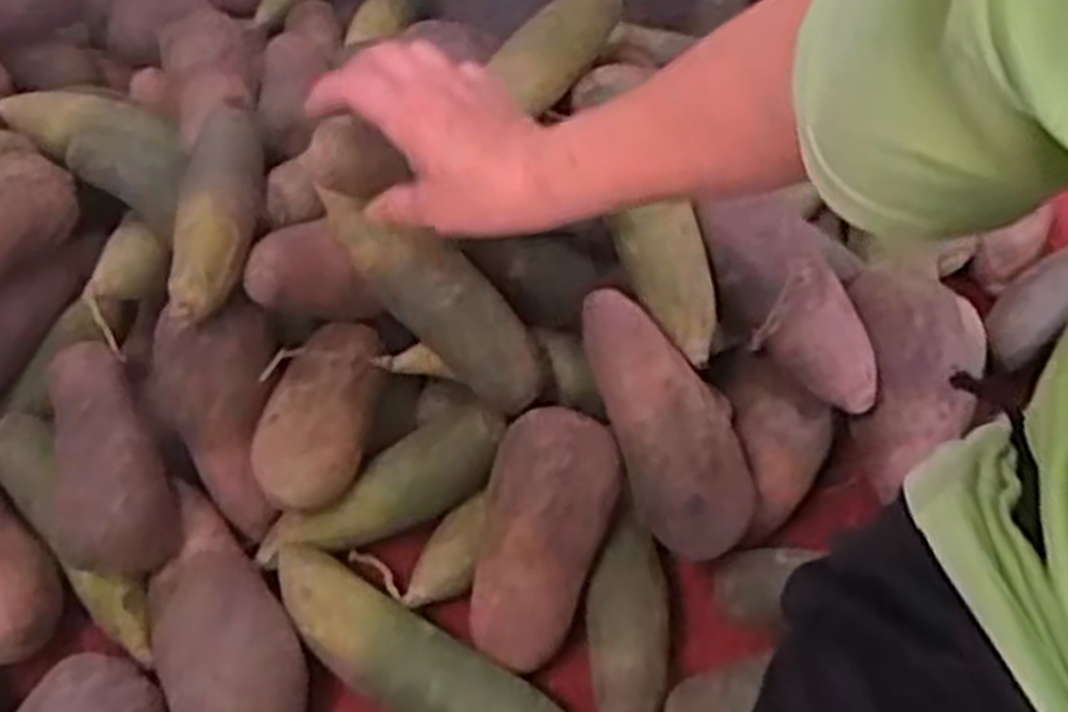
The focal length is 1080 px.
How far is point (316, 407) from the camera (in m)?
0.661
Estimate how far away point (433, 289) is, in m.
0.634
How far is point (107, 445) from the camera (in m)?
0.651
